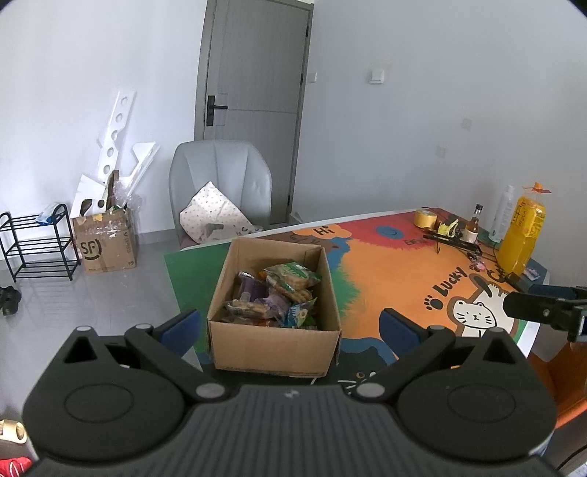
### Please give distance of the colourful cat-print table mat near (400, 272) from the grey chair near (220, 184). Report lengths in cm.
91.3 cm

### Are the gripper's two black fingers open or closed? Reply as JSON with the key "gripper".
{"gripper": "open"}

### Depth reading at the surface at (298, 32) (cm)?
174.3 cm

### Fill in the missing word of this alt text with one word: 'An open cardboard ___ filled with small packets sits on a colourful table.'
box

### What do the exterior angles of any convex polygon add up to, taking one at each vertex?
They always add up to 360 degrees.

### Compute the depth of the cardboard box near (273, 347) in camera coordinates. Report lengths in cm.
31.0 cm

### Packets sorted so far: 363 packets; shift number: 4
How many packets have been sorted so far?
363 packets

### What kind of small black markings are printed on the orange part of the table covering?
Paw prints

